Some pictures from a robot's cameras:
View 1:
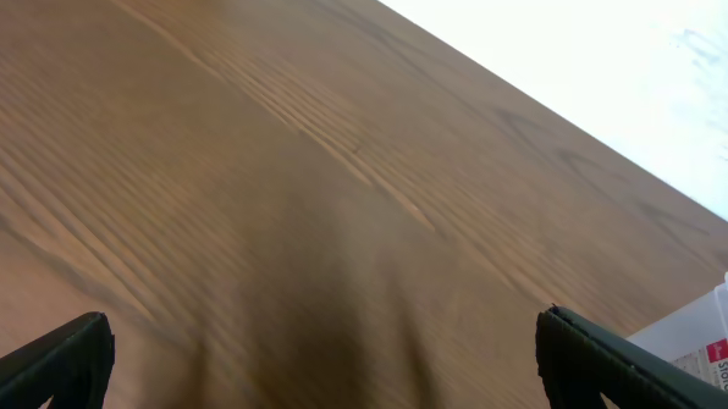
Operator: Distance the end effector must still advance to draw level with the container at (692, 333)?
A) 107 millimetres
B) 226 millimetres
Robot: A) 107 millimetres
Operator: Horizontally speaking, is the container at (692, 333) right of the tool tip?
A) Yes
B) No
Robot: A) Yes
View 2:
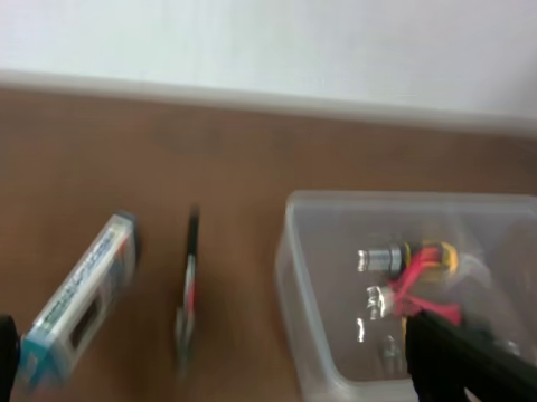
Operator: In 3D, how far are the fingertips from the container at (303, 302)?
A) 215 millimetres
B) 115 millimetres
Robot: A) 215 millimetres
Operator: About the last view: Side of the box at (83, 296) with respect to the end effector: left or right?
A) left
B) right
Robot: A) left
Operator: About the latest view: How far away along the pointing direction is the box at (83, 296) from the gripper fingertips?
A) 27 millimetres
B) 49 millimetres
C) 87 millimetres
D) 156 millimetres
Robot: D) 156 millimetres
